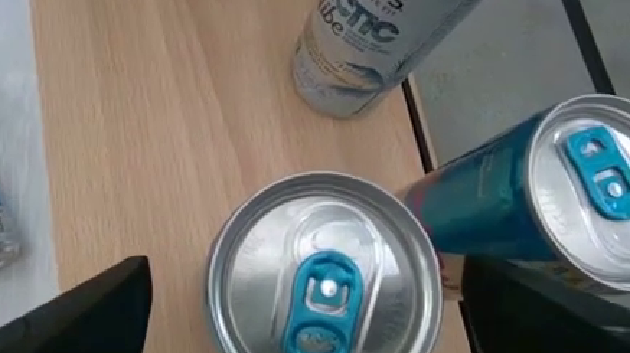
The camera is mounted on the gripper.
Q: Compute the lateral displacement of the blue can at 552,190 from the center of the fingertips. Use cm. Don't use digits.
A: right: six centimetres
